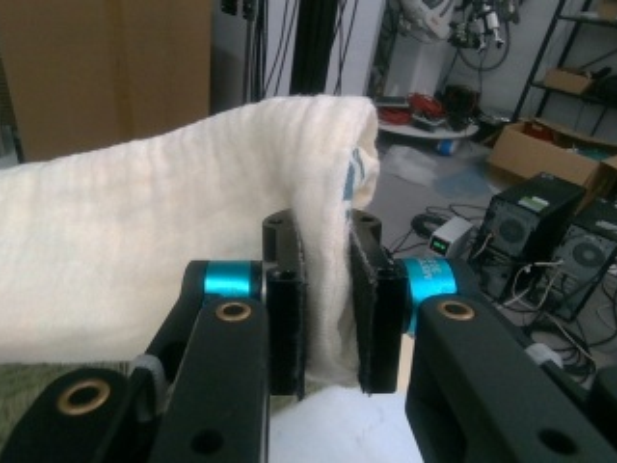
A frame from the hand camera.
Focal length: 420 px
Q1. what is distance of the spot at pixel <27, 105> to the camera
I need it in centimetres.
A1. 144.6 cm.

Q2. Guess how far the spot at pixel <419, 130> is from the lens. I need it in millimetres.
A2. 2659 mm.

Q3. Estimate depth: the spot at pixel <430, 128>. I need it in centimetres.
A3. 269.5 cm.

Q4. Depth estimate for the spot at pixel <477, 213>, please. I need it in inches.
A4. 85.2 in.

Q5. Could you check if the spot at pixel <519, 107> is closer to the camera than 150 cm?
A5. Nope.

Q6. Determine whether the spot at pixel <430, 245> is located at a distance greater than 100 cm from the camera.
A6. Yep.

